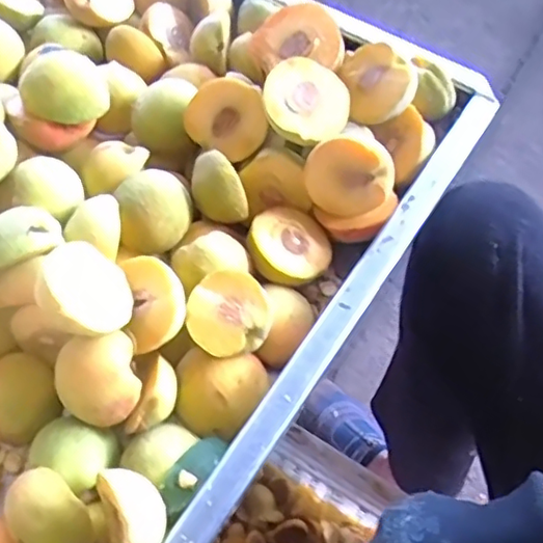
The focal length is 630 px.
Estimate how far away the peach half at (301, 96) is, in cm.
48.1
